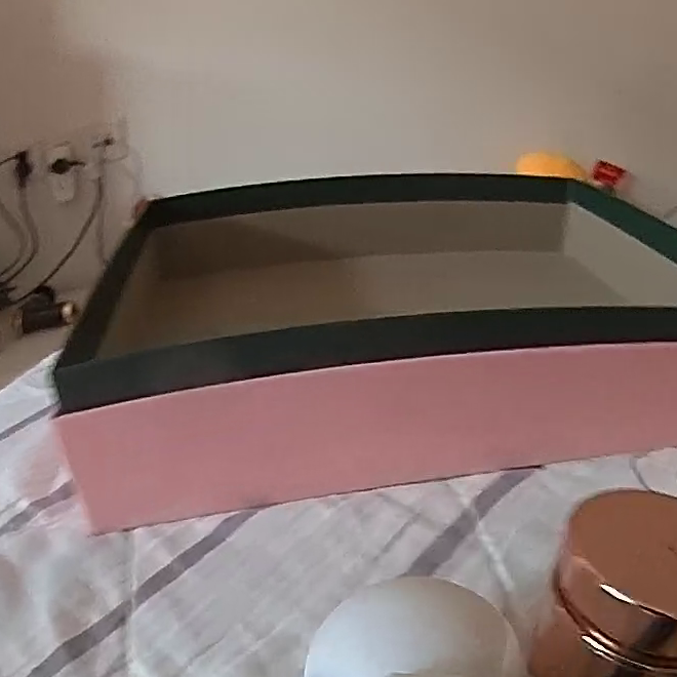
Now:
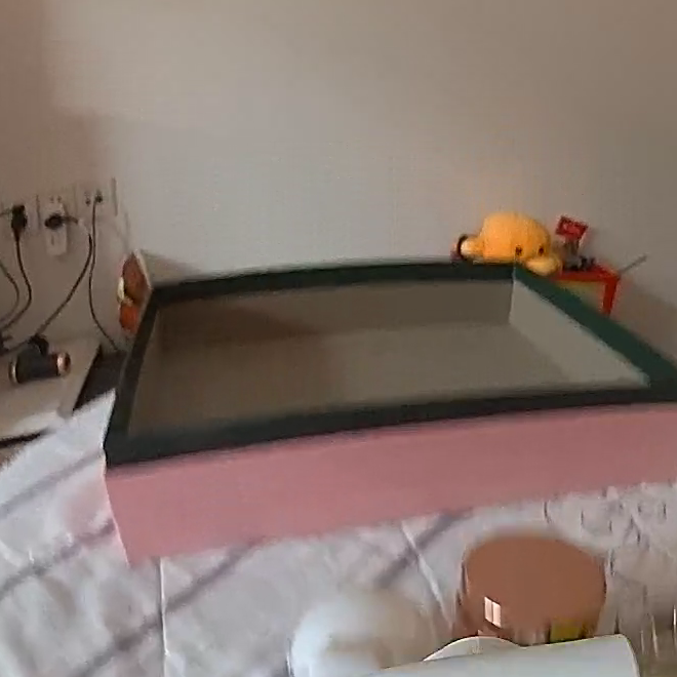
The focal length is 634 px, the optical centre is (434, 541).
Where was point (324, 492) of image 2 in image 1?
[350, 438]
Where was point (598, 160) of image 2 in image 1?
[636, 104]
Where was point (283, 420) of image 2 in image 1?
[294, 338]
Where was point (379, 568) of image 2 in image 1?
[424, 542]
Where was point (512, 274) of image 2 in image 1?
[567, 193]
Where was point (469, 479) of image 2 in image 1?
[540, 423]
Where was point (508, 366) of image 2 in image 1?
[568, 296]
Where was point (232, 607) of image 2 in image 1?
[222, 596]
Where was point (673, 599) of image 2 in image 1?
out of view
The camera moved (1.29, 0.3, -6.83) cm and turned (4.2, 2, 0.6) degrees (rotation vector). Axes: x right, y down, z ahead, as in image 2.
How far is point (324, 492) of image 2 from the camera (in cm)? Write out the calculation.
In image 1: (350, 438)
Lens distortion: small
With the camera's turn undone = (350, 438) rotated by (-4.2, -2, -0.6) degrees = (327, 486)
Parallax in y = 486 − 492 = -6 px, too small to triangulate
Depth ≈ 26.2 cm
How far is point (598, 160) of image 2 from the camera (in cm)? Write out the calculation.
In image 1: (636, 104)
Lens distortion: too large to triangulate
Depth ≈ 128.1 cm
